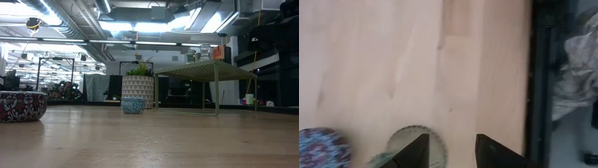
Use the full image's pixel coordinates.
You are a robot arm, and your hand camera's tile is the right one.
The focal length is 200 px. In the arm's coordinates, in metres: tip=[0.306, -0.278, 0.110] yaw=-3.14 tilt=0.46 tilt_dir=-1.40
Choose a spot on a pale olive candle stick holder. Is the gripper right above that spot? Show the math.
Pale olive candle stick holder: pixel (437, 156)
Spot straight below the gripper: (451, 136)
Offset right in the picture ≈ -0.015 m
Offset up in the picture ≈ -0.023 m
Picture right, in the arm's axes = (cos(yaw), sin(yaw)) = (cos(-3.14), sin(-3.14)) = (-1.000, -0.002)
Picture up, in the arm's axes = (-sin(yaw), cos(yaw)) = (0.002, -1.000)
Move = offset right * picture right + offset up * picture up = -0.015 * (-1.000, -0.002) + (-0.023) * (0.002, -1.000) = (0.015, 0.023) m
Goal = tip + move = (0.306, -0.278) + (0.015, 0.023) = (0.321, -0.255) m
Length of the move = sqrt(0.015^2 + 0.023^2) = 0.027 m
Lined up (within 0.02 m)? 0.027 >= 0.02, so no
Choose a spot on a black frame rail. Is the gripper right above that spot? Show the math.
Black frame rail: pixel (539, 86)
Spot straight below the gripper: (451, 136)
Offset right in the picture ≈ 0.091 m
Offset up in the picture ≈ 0.051 m
Picture right, in the arm's axes = (cos(yaw), sin(yaw)) = (cos(-3.14), sin(-3.14)) = (-1.000, -0.002)
Picture up, in the arm's axes = (-sin(yaw), cos(yaw)) = (0.002, -1.000)
Move = offset right * picture right + offset up * picture up = 0.091 * (-1.000, -0.002) + 0.051 * (0.002, -1.000) = (-0.091, -0.051) m
Goal = tip + move = (0.306, -0.278) + (-0.091, -0.051) = (0.215, -0.329) m
Length of the move = sqrt((-0.091)^2 + (-0.051)^2) = 0.104 m
Lined up (within 0.02 m)? 0.104 >= 0.02, so no
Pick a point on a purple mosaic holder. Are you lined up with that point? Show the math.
Purple mosaic holder: pixel (315, 155)
Spot straight below the gripper: (451, 136)
Offset right in the picture ≈ -0.130 m
Offset up in the picture ≈ -0.018 m
Picture right, in the arm's axes = (cos(yaw), sin(yaw)) = (cos(-3.14), sin(-3.14)) = (-1.000, -0.002)
Picture up, in the arm's axes = (-sin(yaw), cos(yaw)) = (0.002, -1.000)
Move = offset right * picture right + offset up * picture up = -0.130 * (-1.000, -0.002) + (-0.018) * (0.002, -1.000) = (0.130, 0.018) m
Goal = tip + move = (0.306, -0.278) + (0.130, 0.018) = (0.436, -0.260) m
Length of the move = sqrt(0.130^2 + 0.018^2) = 0.131 m
Lined up (within 0.02 m)? 0.131 >= 0.02, so no
